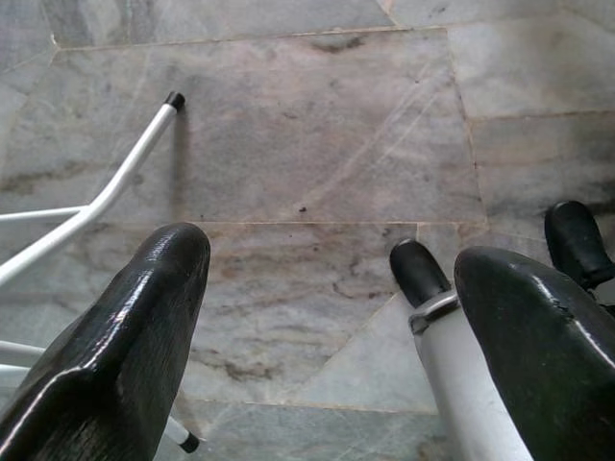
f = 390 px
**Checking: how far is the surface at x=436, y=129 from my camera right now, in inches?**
About 25.3 inches.

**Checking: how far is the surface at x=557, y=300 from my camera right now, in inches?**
About 2.7 inches.

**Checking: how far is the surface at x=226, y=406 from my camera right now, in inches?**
About 27.4 inches.

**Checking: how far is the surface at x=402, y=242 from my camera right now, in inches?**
About 25.6 inches.

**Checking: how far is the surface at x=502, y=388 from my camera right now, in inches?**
About 3.2 inches.

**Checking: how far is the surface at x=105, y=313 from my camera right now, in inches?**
About 2.4 inches.

